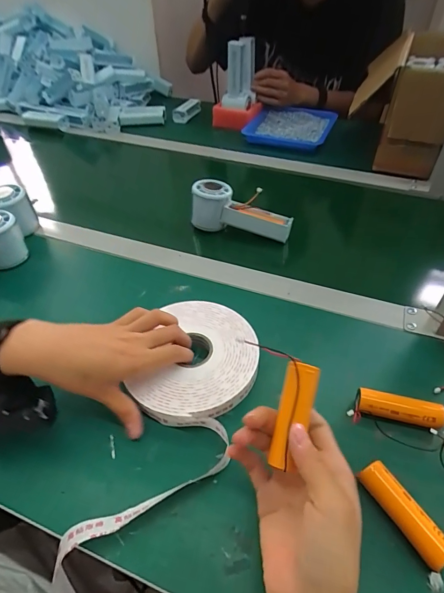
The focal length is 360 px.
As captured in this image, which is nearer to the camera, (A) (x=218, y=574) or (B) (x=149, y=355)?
(A) (x=218, y=574)

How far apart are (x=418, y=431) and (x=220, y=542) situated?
191 millimetres

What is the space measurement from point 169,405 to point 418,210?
56.7cm

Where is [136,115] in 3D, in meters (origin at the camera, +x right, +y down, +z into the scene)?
(-0.202, -0.427, 0.860)

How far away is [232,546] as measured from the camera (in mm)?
256

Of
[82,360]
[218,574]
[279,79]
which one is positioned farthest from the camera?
[279,79]

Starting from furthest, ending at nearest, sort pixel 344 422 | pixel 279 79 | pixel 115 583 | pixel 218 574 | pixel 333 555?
pixel 279 79
pixel 115 583
pixel 344 422
pixel 218 574
pixel 333 555

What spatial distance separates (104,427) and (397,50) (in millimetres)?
857

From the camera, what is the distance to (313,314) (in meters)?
0.419

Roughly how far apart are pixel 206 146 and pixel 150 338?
55.9cm

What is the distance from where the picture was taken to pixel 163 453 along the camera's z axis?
1.013ft

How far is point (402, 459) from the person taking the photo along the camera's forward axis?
0.980ft

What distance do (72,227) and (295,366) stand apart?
43.5 centimetres

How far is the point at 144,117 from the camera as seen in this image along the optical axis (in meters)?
0.860

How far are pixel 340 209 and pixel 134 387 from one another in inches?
21.48

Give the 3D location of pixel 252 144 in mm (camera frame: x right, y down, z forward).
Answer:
(63, -318, 756)

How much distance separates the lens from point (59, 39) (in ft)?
3.130

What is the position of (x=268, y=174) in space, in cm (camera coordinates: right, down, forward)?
(9.2, -23.8, 70.3)

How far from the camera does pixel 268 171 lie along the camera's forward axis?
2.305 ft

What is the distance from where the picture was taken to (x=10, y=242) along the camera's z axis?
0.477 meters

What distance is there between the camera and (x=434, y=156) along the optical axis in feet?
2.005

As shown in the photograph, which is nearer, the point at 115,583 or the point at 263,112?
the point at 115,583

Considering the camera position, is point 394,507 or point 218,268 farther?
point 218,268
